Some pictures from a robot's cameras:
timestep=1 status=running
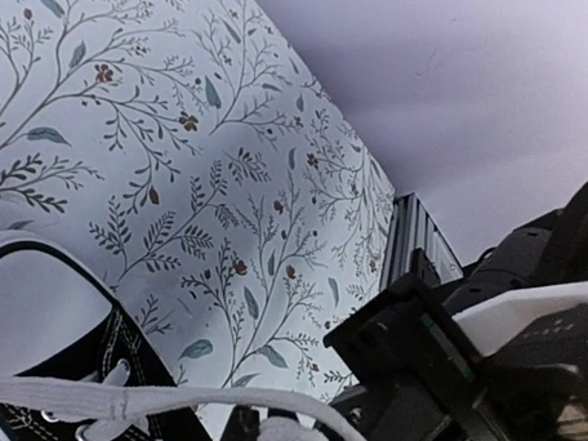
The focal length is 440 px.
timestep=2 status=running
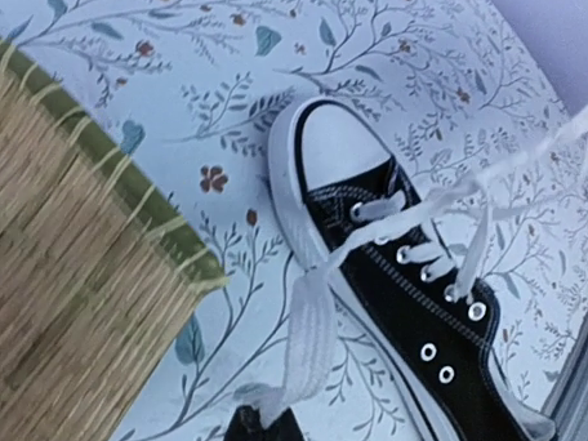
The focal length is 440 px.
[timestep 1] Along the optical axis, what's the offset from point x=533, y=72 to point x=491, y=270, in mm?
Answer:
-318 mm
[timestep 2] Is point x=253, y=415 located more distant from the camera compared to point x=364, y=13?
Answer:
no
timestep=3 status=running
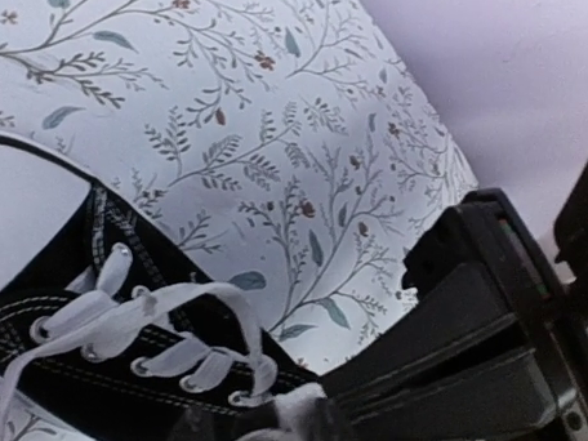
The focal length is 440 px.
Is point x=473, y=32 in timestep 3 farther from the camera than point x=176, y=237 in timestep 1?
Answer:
yes
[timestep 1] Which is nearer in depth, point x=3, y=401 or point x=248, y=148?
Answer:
point x=3, y=401
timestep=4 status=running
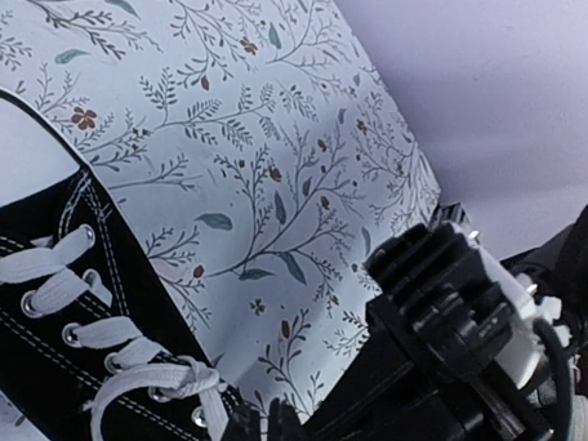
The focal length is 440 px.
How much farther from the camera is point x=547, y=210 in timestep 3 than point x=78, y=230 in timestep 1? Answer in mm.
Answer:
372 mm
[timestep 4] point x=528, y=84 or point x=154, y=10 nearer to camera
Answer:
point x=154, y=10
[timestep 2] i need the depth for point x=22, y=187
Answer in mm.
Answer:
168 mm
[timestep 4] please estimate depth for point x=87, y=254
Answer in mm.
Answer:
148 mm
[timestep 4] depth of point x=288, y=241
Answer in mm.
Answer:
295 mm
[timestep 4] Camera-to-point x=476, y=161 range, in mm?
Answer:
599 mm
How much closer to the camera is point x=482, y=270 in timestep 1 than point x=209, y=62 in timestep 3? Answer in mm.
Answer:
63 mm
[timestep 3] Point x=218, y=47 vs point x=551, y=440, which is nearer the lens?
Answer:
point x=551, y=440
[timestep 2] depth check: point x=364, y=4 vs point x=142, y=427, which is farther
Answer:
point x=364, y=4
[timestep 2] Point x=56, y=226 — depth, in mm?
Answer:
168 mm
